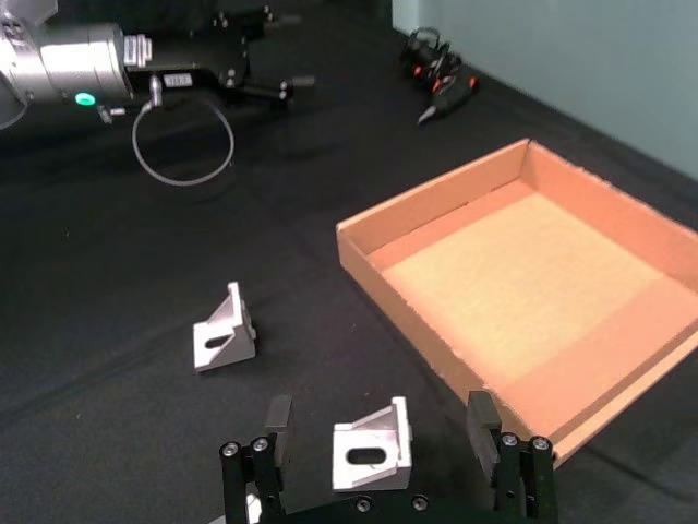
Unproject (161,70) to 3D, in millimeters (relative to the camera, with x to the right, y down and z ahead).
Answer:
(-147, -152, 337)

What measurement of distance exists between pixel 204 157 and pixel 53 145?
185 mm

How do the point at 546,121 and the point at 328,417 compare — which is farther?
the point at 546,121

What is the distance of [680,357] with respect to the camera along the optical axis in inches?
9.07

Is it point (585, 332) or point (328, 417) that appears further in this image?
point (585, 332)

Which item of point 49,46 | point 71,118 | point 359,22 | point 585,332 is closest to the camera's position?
point 585,332

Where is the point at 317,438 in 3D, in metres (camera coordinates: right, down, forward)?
(-0.018, 0.102, 0.249)

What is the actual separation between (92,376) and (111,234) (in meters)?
0.143

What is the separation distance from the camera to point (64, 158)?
464 millimetres

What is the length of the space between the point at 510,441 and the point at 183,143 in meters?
0.452

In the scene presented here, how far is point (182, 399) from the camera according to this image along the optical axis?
10.59 inches

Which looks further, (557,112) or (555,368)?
(557,112)

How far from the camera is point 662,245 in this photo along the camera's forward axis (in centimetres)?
31.6

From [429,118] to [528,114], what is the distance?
4.49 inches

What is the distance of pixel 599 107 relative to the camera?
0.734m

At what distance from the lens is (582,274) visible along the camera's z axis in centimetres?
32.4

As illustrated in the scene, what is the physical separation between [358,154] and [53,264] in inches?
11.61

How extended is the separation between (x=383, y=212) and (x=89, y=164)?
0.333m

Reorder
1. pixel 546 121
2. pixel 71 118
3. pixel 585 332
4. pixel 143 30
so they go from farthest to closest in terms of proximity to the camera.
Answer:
pixel 143 30 > pixel 71 118 > pixel 546 121 > pixel 585 332

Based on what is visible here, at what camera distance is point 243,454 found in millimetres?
134

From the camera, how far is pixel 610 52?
2.234 feet

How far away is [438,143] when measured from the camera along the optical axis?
45.7 centimetres

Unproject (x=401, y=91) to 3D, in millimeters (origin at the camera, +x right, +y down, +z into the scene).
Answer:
(68, -216, 540)
